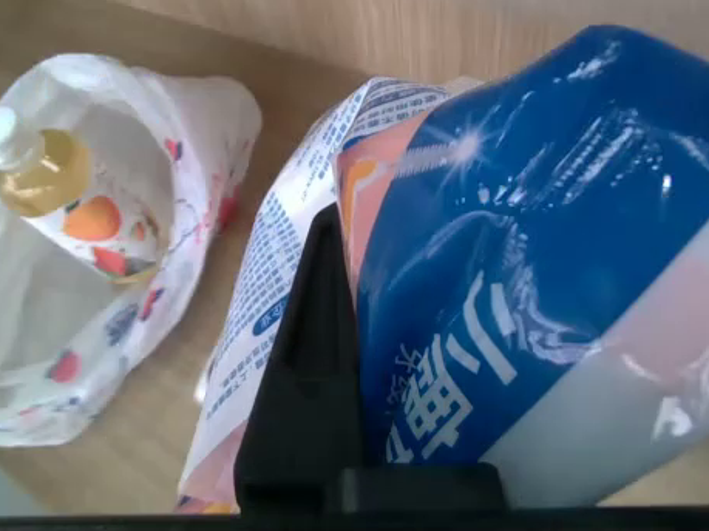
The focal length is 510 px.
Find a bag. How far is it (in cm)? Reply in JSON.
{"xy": [0, 340], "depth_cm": 43.1}
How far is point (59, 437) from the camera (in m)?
0.39
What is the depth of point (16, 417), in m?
0.34
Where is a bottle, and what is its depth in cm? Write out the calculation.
Pixel: (59, 189)
Endpoints: (39, 229), (92, 159)
Size in the image = sqrt((92 - 39)^2 + (229 - 159)^2) = 88 px
True size ≈ 6.3 cm
Depth = focal length * true size / size in the image = 510 * 6.3 / 88 = 36.5 cm
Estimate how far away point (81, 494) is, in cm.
37.7
